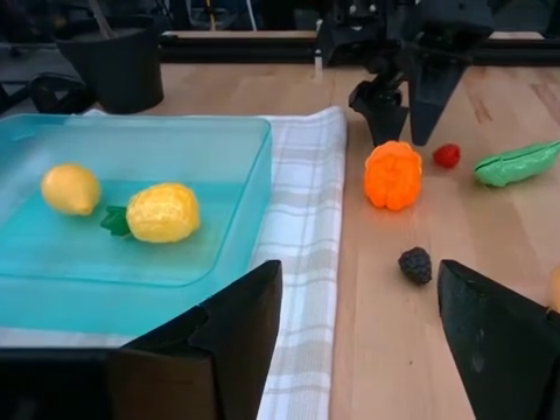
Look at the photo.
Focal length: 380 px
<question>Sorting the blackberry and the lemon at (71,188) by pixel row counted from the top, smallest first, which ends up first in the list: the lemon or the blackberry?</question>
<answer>The lemon</answer>
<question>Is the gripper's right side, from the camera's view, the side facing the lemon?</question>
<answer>No</answer>
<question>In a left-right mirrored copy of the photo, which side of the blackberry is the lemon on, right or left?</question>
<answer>Right</answer>
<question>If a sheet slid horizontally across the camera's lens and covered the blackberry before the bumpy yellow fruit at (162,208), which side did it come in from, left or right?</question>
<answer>Right</answer>
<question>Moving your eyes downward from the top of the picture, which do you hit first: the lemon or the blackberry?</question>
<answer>The lemon</answer>
